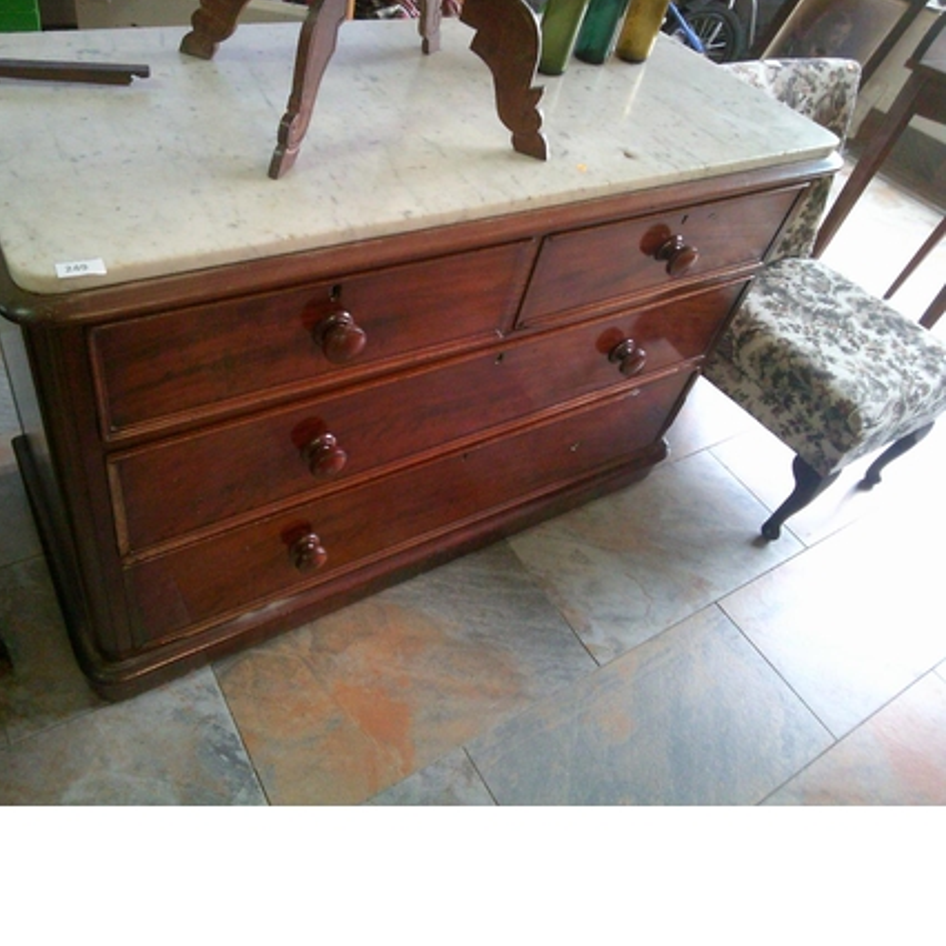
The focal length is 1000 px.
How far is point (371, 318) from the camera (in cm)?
128.5
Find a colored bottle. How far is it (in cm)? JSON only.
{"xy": [562, 21], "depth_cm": 148.4}
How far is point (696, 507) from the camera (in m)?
2.203
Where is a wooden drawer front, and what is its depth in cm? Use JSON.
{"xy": [389, 418], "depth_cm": 146.7}
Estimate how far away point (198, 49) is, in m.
1.387
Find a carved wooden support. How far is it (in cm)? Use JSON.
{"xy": [327, 14], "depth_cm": 117.5}
